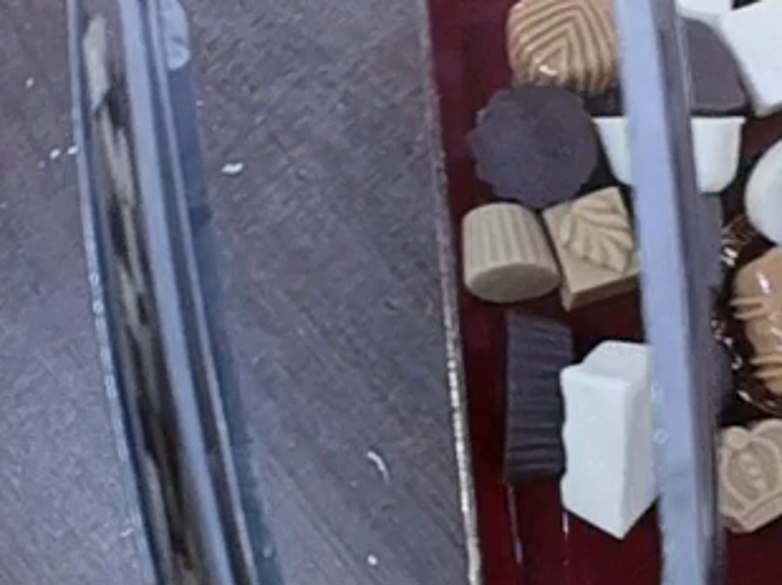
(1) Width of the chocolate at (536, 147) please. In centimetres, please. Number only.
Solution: 2.8
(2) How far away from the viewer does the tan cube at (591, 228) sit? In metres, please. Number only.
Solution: 0.187
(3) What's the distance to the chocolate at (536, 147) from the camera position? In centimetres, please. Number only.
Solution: 18.9
